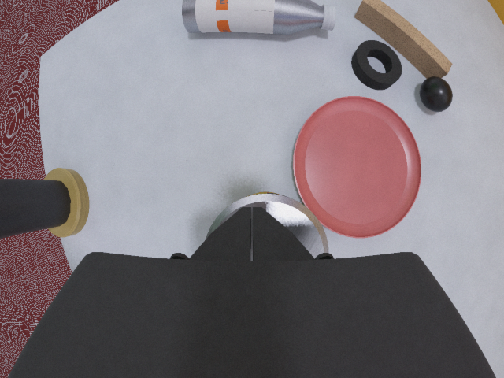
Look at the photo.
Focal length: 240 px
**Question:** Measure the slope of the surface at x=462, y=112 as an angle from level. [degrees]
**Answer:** 0 deg

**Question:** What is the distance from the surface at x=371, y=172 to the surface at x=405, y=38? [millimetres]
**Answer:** 170 millimeters

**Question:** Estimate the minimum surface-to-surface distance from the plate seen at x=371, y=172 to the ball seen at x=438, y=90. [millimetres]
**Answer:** 41 millimeters

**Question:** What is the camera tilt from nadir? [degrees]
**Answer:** 3 deg

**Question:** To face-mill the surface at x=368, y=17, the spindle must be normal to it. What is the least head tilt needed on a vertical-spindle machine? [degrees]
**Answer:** 90 deg

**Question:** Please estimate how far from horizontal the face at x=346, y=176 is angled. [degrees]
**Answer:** 0 deg

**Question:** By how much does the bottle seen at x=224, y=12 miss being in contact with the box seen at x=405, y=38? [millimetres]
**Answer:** 41 millimeters

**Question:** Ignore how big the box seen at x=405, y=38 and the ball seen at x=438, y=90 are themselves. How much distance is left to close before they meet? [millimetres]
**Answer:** 7 millimeters

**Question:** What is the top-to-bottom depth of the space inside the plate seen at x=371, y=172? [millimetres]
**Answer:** 10 millimeters

